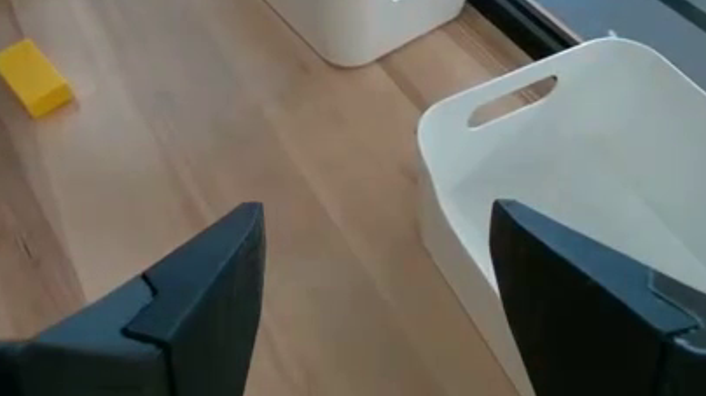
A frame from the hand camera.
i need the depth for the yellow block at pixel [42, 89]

Approximately 369 mm.

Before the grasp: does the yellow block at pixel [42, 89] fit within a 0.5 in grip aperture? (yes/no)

No.

